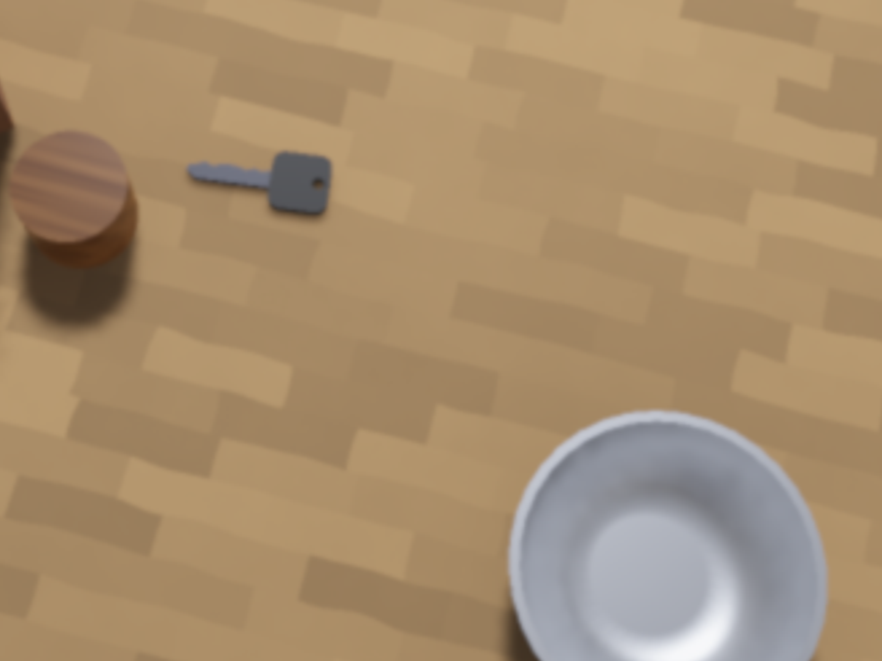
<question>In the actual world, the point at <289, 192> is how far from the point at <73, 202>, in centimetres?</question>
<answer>7.7</answer>
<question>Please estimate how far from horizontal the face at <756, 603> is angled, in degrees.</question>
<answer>44</answer>
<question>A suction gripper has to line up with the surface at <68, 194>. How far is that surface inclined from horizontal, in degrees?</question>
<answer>0</answer>
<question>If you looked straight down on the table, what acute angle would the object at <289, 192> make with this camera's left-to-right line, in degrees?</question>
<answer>7</answer>
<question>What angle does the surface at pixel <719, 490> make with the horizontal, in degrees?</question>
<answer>46</answer>
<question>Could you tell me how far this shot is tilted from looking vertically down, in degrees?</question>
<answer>14</answer>
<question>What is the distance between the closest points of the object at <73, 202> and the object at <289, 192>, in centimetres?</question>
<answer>2.0</answer>
